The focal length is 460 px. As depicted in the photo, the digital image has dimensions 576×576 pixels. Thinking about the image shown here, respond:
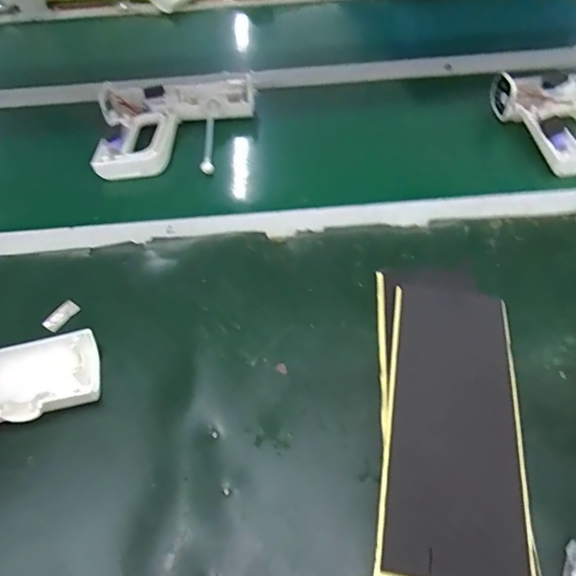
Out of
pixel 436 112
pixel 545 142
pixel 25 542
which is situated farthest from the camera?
pixel 436 112

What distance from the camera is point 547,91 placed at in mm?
638

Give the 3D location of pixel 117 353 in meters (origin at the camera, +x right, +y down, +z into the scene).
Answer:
(-0.158, 0.061, 0.426)

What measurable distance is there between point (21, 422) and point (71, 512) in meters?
0.087

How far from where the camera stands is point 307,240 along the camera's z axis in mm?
493

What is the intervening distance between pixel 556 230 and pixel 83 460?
50.8 centimetres

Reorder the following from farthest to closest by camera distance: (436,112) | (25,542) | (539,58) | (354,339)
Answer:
(436,112)
(539,58)
(354,339)
(25,542)

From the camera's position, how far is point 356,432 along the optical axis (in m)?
0.367

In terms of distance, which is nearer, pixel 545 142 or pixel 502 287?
pixel 502 287

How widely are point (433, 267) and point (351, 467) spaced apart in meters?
0.216

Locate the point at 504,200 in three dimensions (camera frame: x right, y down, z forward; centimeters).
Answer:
(25.0, -10.1, 53.2)

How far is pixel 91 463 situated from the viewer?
14.24 inches

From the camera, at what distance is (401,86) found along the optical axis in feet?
2.806

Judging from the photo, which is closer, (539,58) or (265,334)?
(265,334)

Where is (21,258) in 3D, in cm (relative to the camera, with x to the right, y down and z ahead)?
(-28.3, -3.1, 48.6)

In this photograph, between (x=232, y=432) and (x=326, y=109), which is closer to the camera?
(x=232, y=432)

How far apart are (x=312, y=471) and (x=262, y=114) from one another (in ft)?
2.151

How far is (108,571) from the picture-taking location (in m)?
0.314

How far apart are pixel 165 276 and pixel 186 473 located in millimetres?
201

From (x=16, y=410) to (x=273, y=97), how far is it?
0.641 metres

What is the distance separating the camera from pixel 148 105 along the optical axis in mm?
663

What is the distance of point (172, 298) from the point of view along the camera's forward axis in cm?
45.9

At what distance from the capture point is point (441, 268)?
462 millimetres
